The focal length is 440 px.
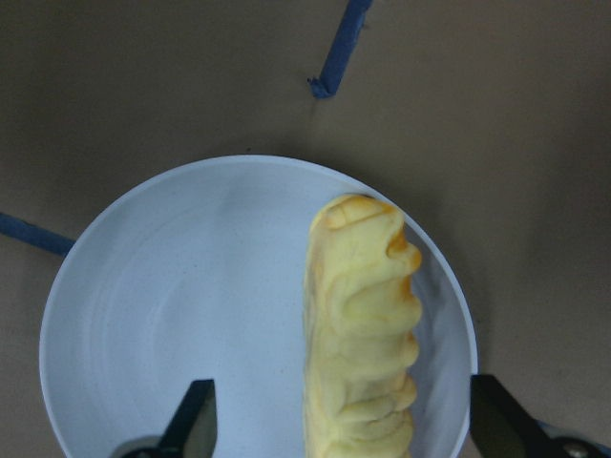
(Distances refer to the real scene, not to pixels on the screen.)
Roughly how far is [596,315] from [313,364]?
0.478 ft

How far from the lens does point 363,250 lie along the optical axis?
0.559ft

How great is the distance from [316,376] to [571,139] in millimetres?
160

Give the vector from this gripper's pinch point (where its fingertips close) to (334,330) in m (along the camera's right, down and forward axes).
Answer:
(-0.001, -0.018, 0.012)

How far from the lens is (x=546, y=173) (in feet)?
0.690

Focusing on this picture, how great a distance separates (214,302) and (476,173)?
14.3cm

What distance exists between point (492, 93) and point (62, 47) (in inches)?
8.04

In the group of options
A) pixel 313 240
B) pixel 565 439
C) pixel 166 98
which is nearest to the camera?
pixel 565 439

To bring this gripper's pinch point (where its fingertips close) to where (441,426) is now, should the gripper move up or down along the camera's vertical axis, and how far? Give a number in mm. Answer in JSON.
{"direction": "down", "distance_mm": 37}

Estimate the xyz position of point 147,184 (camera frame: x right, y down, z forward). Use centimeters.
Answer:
(-6.8, -1.9, 18.9)

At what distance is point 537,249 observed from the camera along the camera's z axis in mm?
215

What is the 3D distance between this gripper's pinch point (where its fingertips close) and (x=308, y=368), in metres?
0.027

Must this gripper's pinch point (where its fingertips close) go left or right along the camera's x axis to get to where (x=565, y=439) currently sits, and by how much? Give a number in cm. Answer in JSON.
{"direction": "right", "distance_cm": 5.0}

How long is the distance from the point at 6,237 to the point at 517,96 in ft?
0.854

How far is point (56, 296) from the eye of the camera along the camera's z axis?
0.198 m

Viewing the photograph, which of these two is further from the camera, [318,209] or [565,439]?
[318,209]

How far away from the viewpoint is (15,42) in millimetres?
211

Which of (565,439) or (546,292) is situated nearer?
(565,439)

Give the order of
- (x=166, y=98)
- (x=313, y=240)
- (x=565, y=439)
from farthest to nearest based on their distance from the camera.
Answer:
(x=166, y=98), (x=313, y=240), (x=565, y=439)

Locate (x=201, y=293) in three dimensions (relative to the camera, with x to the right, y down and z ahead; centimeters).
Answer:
(-5.3, 3.2, 22.2)

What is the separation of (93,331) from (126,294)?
0.024 metres

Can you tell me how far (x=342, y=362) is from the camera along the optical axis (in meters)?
0.171

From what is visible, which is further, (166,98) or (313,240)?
(166,98)

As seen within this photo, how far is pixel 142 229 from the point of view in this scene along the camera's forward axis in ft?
0.677

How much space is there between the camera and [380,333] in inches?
6.64

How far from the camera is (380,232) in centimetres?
17.0

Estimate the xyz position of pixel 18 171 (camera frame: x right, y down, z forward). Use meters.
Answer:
(-0.144, -0.029, 0.220)
